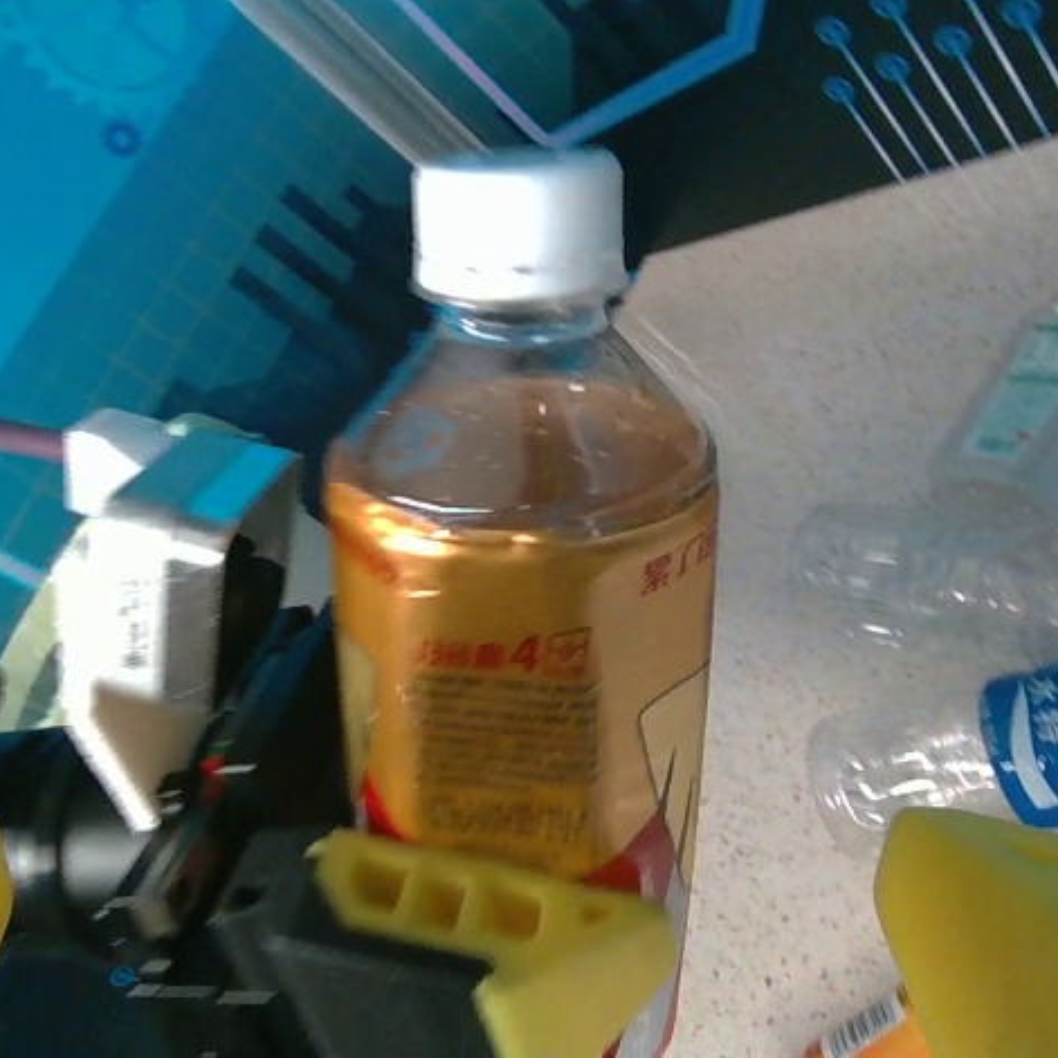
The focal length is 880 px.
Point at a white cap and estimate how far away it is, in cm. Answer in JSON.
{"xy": [520, 225], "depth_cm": 13.2}
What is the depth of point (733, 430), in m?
0.61
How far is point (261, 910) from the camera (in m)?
0.15
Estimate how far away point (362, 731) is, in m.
0.16
